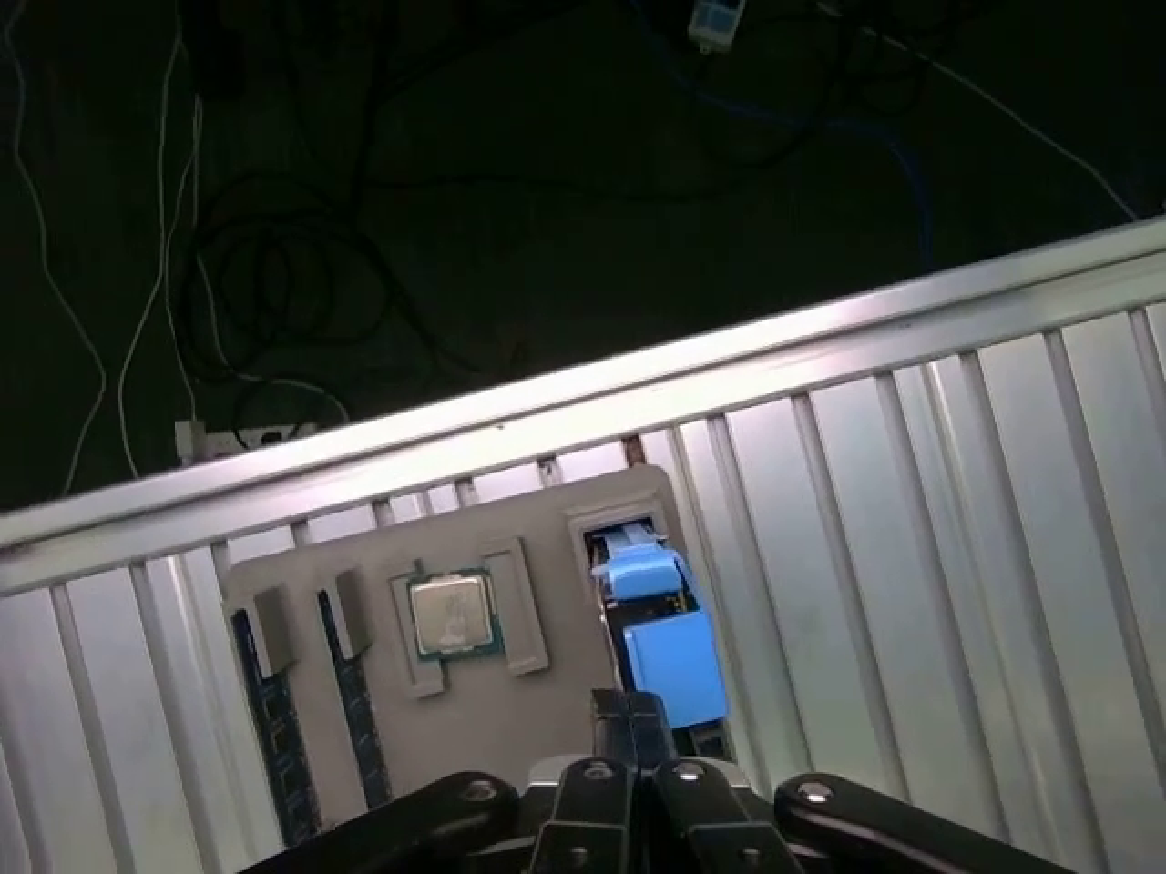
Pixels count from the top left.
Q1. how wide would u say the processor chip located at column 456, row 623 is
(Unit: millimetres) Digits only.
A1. 35

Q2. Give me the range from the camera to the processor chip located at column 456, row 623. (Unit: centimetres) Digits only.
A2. 31.2

